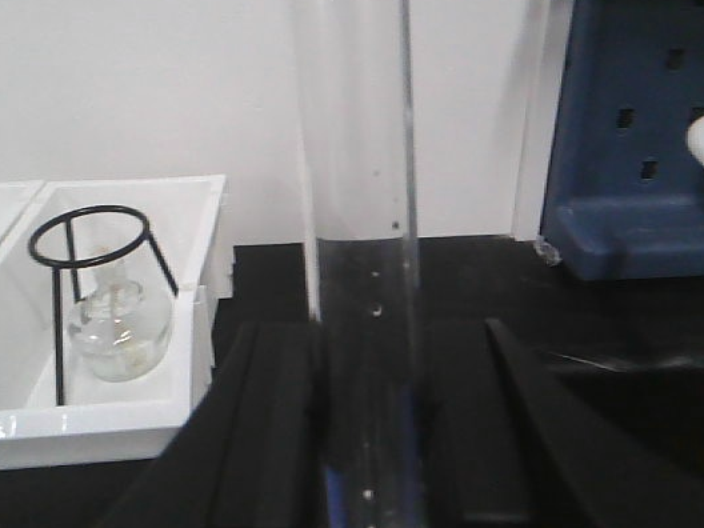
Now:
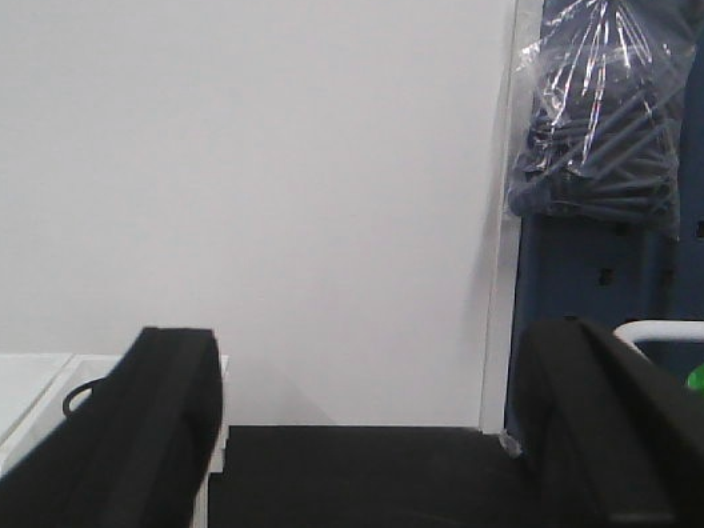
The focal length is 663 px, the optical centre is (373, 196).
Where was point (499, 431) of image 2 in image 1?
[534, 237]
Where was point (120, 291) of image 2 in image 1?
[89, 103]
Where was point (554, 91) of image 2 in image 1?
out of view
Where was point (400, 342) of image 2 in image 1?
[424, 148]
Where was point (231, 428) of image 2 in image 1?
[237, 249]
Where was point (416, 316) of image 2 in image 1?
[442, 118]
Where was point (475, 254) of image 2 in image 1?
[514, 39]
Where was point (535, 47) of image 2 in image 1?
out of view
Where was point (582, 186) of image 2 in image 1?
out of view
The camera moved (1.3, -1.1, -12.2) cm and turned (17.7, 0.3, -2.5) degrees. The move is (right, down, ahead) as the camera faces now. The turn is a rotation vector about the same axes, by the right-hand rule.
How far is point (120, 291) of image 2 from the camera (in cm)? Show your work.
In image 1: (89, 103)
Lens distortion: small
With the camera's turn undone = (89, 103) rotated by (-17.7, -0.3, 2.5) degrees = (84, 297)
Shift in x = 84 − 120 = -36 px
Pixels from centre = 84 − 373 = -289 px
Depth = (focal length × move right − pixels from centre × move ahead) ÷ shift = (663 × 1.3 − (-289) × (-12.2)) ÷ (-36) = (861.9 − 3525.8) ÷ (-36) = -2663.9 ÷ (-36) = 74.0 cm
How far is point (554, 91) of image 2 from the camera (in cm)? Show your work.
In image 1: out of view, so can't triangulate
Estimated depth ≈ 65.4 cm
